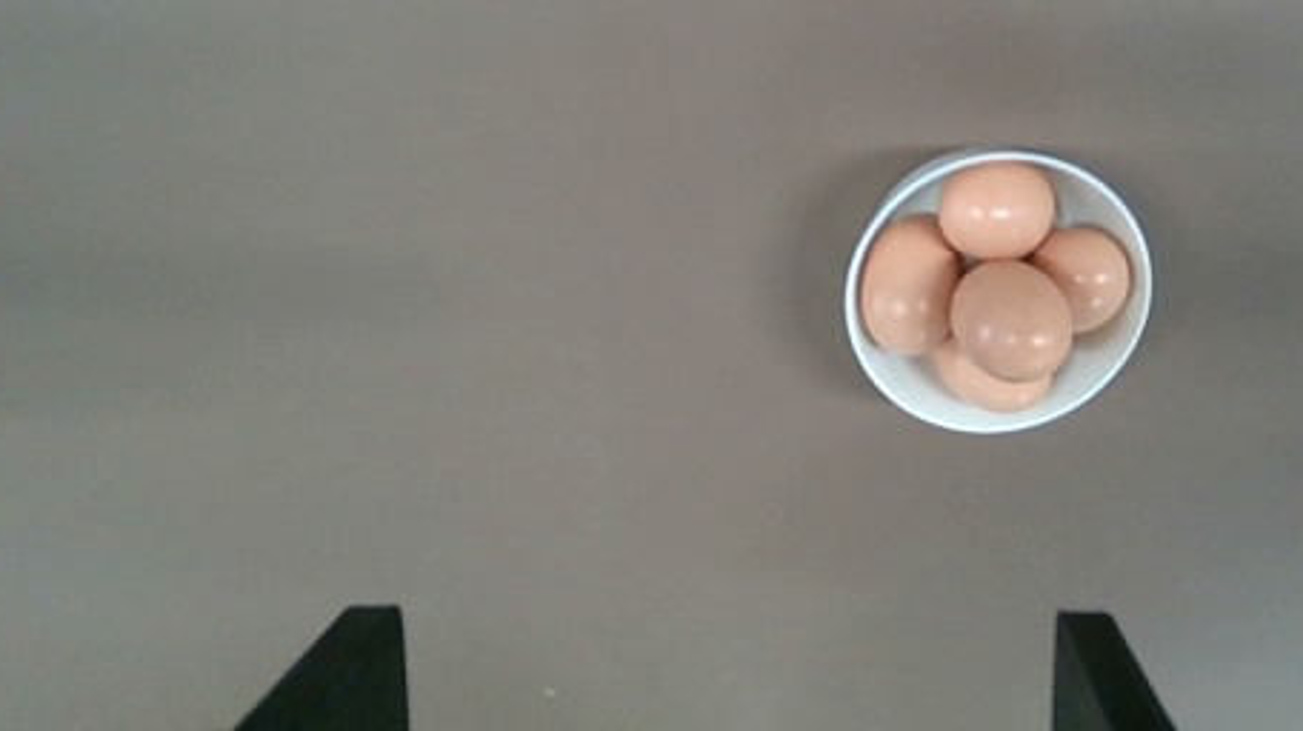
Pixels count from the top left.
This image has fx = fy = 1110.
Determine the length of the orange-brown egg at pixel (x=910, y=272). about 5.4 cm
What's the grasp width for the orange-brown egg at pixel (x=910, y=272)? about 3.3 cm
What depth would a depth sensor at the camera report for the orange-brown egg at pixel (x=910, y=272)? about 41.7 cm
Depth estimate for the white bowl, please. about 44.1 cm
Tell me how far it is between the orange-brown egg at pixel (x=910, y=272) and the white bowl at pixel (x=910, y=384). about 5.1 cm
